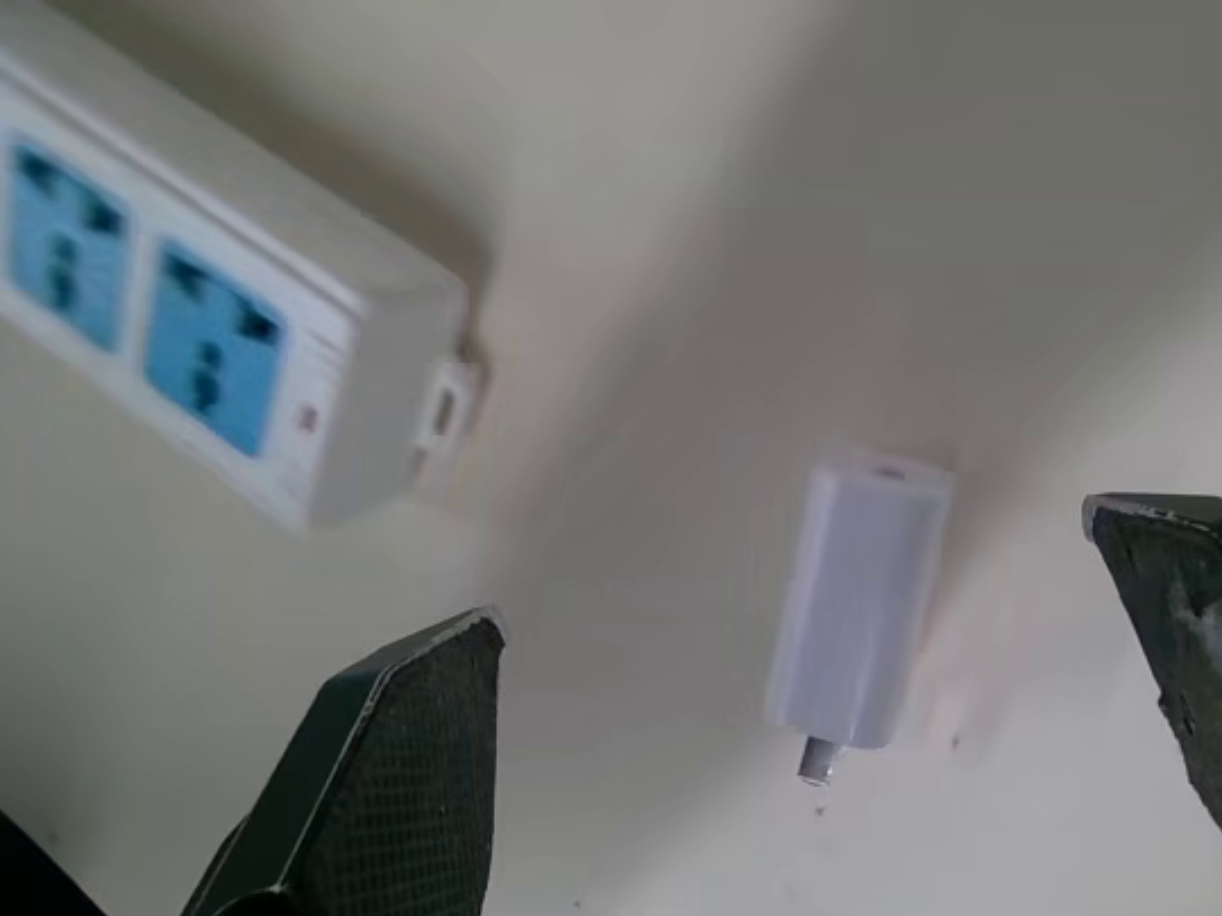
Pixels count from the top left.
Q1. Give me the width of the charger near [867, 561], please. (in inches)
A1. I'd put it at 1.0 in.

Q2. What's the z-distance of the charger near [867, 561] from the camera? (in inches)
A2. 6.5 in.

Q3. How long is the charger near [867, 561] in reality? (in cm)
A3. That's around 7.0 cm.

